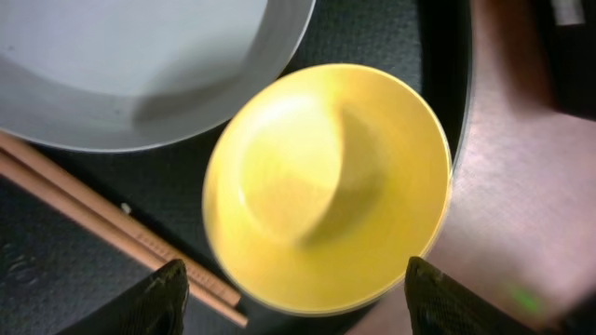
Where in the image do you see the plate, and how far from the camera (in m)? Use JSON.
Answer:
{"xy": [140, 64], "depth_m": 0.148}

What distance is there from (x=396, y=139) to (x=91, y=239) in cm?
17.6

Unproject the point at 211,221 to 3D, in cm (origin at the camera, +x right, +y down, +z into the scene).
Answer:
(-3.7, 2.3, 13.0)

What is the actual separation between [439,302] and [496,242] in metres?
0.209

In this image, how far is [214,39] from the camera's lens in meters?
0.153

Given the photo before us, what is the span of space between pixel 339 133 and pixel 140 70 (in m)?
0.110

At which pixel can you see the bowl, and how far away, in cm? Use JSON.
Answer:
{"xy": [325, 186], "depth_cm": 18.5}

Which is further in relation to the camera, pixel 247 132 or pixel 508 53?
pixel 508 53

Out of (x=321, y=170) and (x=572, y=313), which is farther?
(x=572, y=313)

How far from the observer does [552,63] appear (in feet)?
0.670

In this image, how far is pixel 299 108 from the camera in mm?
167

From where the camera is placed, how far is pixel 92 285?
17.0cm

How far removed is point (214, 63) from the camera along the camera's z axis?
0.509 feet

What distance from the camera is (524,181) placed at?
232 mm

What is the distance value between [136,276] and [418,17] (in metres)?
0.224

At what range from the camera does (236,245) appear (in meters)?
0.143

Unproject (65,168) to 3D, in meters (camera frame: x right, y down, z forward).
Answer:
(-0.119, 0.000, 0.152)

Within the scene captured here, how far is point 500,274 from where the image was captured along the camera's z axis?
250 mm
